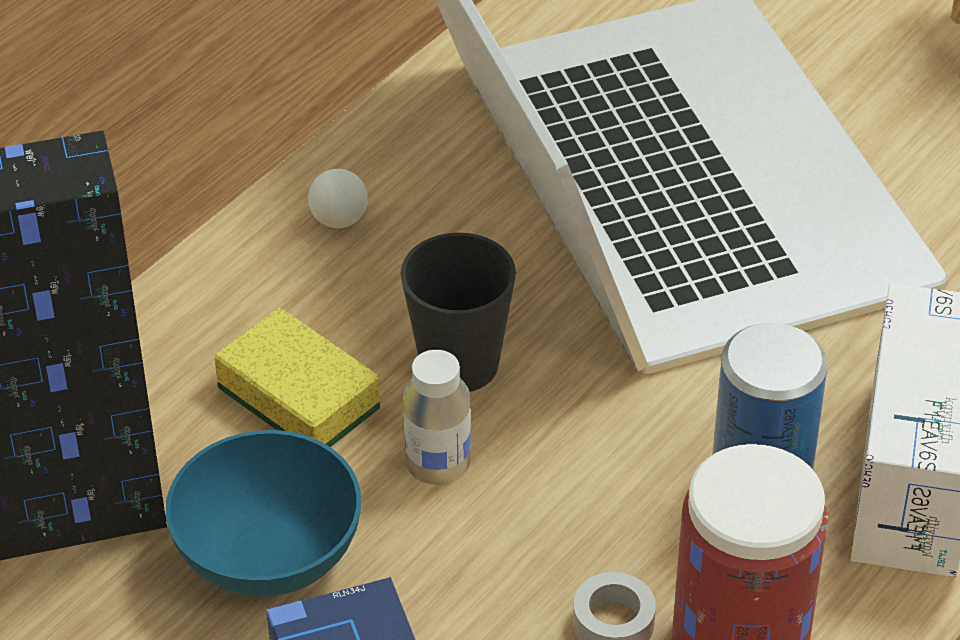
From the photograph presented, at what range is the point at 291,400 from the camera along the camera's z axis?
166.3 centimetres

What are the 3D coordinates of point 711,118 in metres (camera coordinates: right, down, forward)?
(0.173, -0.151, 1.889)

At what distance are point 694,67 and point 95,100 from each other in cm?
157.9

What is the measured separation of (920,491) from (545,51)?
0.55m

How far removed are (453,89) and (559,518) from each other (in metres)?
0.43

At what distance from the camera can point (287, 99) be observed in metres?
3.35

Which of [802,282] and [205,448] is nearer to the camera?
[205,448]

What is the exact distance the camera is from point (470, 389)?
1.71 metres

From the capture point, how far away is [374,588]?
1343 mm

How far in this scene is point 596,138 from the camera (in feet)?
6.14

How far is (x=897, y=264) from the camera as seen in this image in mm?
1780

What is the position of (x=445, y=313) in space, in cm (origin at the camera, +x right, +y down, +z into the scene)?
(-2.2, -0.4, 164.2)

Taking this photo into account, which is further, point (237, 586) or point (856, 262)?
point (856, 262)

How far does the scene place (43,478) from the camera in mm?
1568

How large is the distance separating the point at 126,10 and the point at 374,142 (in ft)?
5.49

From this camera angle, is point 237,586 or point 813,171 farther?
point 813,171

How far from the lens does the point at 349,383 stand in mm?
1674
